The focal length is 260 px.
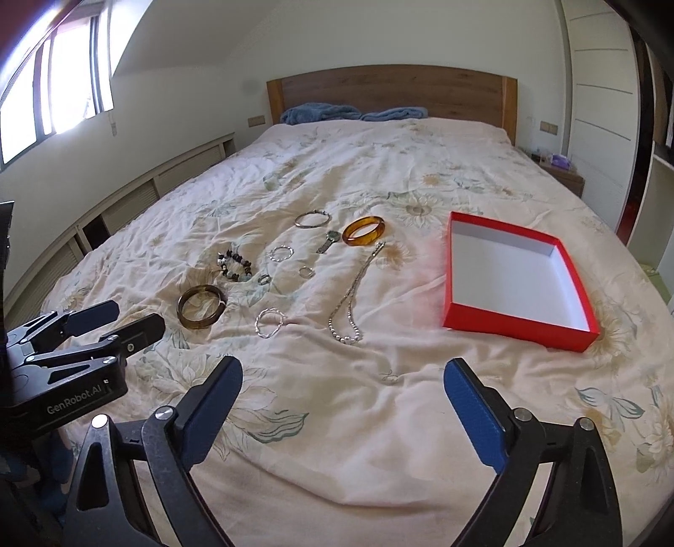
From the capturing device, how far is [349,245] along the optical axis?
0.42 m

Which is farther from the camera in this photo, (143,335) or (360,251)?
(360,251)

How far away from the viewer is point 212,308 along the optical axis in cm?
33.5

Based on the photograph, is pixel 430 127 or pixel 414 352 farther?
pixel 430 127

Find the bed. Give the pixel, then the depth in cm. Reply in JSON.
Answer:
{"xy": [379, 420], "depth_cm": 20.2}

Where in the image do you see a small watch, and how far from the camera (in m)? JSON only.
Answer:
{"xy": [329, 240], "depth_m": 0.435}

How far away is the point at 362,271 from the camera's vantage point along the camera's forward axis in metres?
0.36

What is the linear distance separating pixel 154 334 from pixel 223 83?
96.40 inches

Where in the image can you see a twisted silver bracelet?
[269,322]

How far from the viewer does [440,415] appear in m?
0.19

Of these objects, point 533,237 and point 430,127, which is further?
point 430,127

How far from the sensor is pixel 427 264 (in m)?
0.36

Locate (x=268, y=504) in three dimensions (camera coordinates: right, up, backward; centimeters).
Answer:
(-5.9, -17.1, -14.4)

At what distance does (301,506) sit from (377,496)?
59 mm

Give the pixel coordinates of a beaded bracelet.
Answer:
(236, 266)

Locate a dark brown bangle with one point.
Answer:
(201,311)

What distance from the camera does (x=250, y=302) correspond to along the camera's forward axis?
1.072ft

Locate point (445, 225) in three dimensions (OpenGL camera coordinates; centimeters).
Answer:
(17.7, 10.7, -41.9)

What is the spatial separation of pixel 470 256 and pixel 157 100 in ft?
6.49

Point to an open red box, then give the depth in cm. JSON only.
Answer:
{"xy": [518, 326], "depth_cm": 22.2}

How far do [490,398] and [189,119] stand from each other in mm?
2196

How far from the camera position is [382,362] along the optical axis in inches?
9.68

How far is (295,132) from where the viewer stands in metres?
1.34
